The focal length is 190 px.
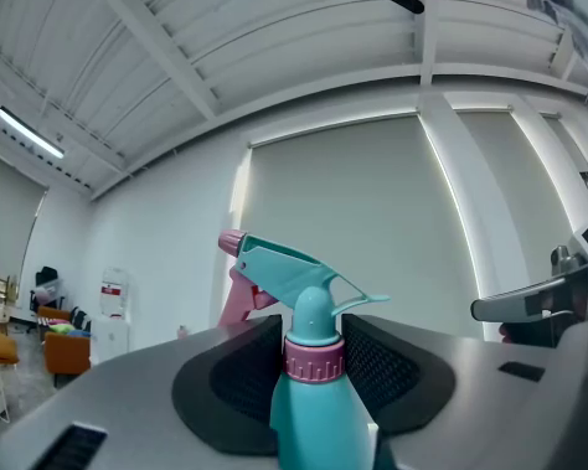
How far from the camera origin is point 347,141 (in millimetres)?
1379

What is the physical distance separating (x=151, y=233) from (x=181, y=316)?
987 mm

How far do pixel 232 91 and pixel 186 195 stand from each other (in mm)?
1103

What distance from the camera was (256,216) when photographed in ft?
4.756

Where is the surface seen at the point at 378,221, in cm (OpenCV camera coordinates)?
(52.7, -8.2, 108.8)

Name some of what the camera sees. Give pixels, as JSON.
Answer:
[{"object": "teal spray bottle", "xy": [315, 437]}]

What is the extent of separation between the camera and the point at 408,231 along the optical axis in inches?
39.35

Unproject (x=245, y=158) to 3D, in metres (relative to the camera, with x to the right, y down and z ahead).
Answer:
(-0.476, -0.725, 1.682)

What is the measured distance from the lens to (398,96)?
113.0 centimetres

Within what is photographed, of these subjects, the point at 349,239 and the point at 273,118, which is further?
the point at 273,118

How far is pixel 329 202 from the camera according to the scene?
125.9 centimetres

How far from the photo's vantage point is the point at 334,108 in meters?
1.336

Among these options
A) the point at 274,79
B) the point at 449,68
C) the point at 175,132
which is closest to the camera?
the point at 449,68

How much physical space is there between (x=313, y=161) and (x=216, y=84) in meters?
1.242

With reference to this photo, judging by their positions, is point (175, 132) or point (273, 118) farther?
point (175, 132)

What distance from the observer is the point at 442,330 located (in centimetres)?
76.5

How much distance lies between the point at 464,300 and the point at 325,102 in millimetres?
1776

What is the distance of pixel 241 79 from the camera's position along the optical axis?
1.401m
